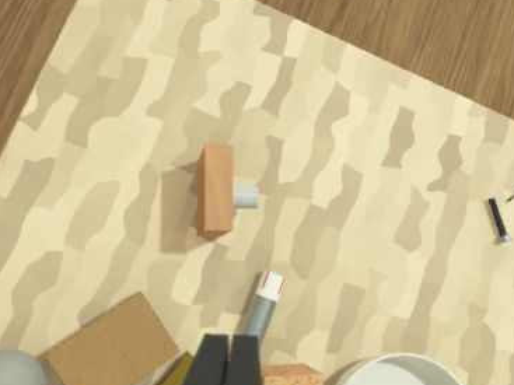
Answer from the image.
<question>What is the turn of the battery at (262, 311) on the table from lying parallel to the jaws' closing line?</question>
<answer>71°</answer>
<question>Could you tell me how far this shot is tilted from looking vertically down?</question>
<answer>14°</answer>
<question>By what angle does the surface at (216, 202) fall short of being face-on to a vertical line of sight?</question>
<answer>0°</answer>
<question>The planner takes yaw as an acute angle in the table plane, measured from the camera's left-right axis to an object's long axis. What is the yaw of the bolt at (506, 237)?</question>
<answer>73°</answer>
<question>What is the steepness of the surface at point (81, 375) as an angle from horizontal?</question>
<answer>0°</answer>
